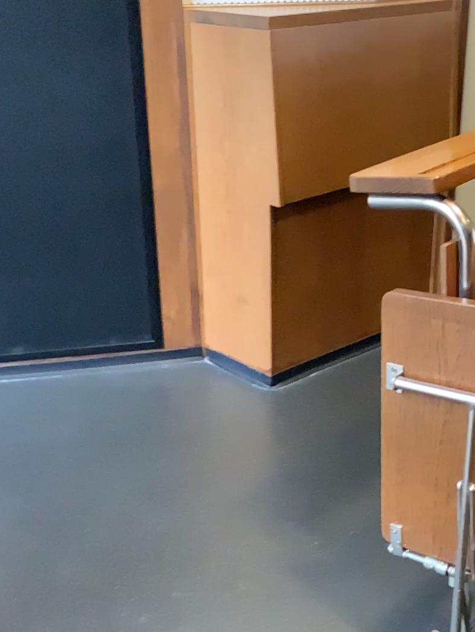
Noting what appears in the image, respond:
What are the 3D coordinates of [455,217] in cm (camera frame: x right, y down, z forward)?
(31, -14, 138)

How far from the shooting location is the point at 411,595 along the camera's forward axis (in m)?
1.64

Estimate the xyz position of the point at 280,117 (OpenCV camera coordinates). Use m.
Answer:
(0.10, -0.45, 2.21)

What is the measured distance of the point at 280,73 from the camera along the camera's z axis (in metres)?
2.18

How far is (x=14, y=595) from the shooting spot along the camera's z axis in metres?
1.69

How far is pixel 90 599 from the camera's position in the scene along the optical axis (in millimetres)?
1677

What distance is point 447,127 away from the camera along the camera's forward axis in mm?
2637

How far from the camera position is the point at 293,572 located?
5.66 feet

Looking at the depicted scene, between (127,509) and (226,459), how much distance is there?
272 mm

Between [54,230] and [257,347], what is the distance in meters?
0.58

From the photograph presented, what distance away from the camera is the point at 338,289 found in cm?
254

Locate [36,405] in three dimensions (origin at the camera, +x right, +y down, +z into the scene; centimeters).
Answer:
(-49, 22, 238)

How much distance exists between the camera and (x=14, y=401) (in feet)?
7.90

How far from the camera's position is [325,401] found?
2.35m

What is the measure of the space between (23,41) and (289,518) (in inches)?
48.8

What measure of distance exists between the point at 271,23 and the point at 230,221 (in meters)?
0.48
